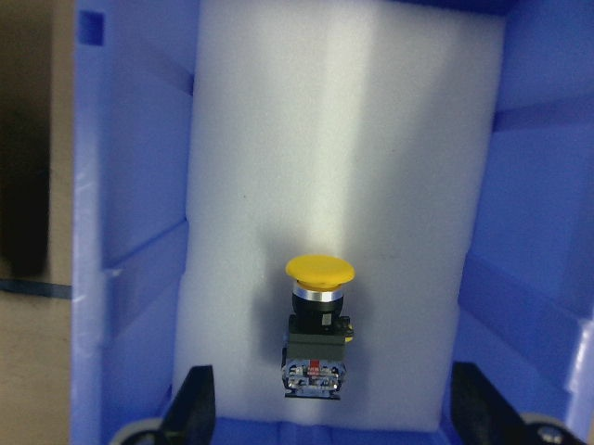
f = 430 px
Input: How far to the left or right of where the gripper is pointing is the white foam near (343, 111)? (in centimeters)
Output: 1.4 cm right.
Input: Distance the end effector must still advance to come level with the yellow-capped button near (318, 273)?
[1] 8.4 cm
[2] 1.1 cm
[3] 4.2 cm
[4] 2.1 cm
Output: [1]
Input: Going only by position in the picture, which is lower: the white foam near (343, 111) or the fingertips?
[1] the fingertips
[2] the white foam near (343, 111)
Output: [1]
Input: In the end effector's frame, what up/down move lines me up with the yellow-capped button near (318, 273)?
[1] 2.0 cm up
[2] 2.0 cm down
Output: [1]
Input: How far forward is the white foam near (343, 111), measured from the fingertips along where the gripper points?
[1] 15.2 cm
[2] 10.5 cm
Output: [2]
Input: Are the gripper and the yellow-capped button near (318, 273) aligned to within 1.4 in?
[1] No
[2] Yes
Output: [2]
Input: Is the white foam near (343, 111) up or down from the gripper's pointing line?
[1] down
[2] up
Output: [2]
